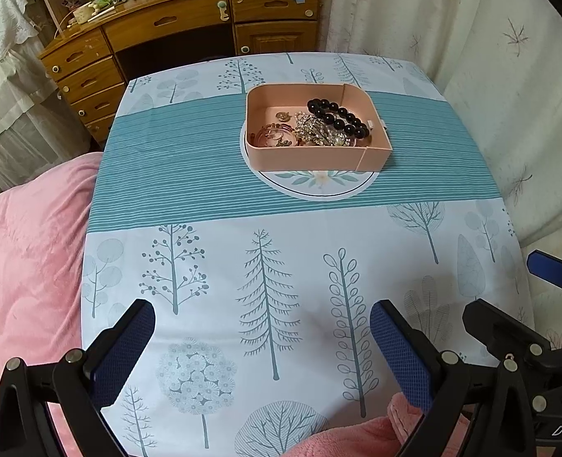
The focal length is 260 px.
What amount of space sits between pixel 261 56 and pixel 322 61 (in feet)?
0.400

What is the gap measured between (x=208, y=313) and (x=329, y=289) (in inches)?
5.12

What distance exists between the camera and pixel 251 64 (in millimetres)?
416

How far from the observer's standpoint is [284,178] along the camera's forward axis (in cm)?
31.3

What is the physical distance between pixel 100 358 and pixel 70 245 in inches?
20.71

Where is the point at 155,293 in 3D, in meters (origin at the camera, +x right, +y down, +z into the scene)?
(-0.139, 0.073, 0.253)

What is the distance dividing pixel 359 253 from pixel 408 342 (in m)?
0.206

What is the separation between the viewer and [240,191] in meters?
0.304

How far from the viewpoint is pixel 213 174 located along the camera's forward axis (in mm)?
313

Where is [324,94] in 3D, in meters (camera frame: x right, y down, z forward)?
(0.069, -0.201, 0.342)

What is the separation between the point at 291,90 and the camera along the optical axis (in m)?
0.334

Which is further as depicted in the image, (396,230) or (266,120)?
(266,120)

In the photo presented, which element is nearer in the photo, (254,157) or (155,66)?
(254,157)

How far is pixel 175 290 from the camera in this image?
0.839 ft

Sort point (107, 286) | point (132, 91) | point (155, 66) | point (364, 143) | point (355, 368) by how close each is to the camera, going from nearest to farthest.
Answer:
point (355, 368) < point (107, 286) < point (364, 143) < point (132, 91) < point (155, 66)

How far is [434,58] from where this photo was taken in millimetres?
420

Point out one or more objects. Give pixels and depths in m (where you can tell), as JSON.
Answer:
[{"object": "counter", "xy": [282, 263], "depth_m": 0.272}, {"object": "pink box", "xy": [314, 152], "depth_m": 0.282}, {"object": "black bead bracelet", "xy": [337, 115]}]

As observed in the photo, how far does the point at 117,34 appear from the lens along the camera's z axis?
601 mm
